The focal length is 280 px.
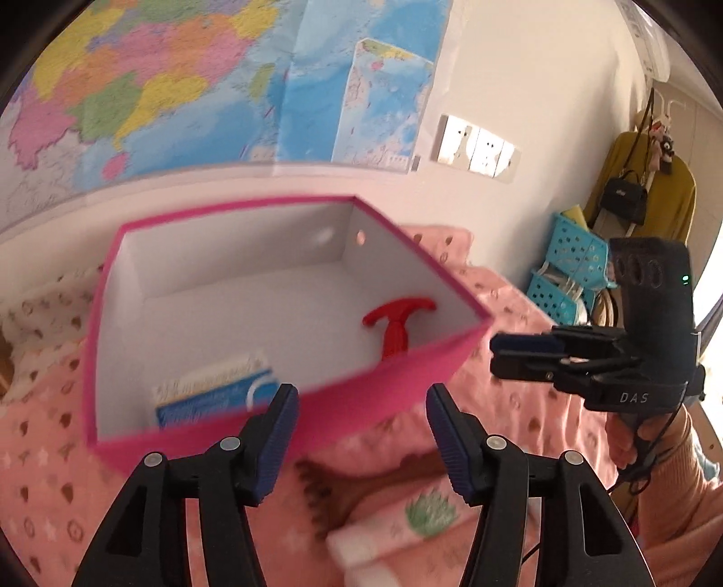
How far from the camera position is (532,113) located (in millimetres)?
395

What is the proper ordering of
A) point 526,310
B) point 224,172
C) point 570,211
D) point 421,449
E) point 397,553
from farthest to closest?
point 570,211
point 526,310
point 224,172
point 421,449
point 397,553

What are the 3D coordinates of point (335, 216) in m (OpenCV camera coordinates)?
(-0.036, -0.131, 0.344)

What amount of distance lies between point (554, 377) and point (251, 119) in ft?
1.193

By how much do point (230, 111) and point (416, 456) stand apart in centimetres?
39.3

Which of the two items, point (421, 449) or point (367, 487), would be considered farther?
point (421, 449)

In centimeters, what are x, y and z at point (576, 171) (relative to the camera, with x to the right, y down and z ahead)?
(69.5, -47.7, 61.2)

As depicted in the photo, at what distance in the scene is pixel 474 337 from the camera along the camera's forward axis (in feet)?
0.673

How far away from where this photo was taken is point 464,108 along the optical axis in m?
0.338

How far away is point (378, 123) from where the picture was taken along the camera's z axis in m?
0.308

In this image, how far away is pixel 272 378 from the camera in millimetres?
216

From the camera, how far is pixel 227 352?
250 millimetres

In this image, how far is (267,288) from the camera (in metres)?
0.328

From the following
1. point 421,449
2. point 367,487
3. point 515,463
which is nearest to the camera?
point 515,463

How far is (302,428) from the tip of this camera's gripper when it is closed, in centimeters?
5.4

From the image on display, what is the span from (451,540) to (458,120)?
20.87 inches

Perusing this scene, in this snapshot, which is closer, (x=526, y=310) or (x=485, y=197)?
(x=526, y=310)

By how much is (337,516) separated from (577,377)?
0.607 ft

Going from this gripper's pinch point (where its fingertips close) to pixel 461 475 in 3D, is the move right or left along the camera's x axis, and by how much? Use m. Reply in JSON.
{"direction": "right", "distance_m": 0.030}

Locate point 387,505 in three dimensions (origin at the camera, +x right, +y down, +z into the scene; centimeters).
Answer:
(1.9, 14.5, 18.0)

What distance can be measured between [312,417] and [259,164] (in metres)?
0.286

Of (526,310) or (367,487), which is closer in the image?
(367,487)

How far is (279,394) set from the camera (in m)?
0.103

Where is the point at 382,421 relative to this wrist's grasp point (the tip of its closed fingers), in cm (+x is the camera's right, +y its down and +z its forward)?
(1.8, 5.9, 10.8)

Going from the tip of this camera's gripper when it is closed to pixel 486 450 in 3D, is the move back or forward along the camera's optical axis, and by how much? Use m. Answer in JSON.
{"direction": "back", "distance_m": 0.059}

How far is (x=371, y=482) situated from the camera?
0.190 meters

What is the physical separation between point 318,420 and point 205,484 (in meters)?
0.105
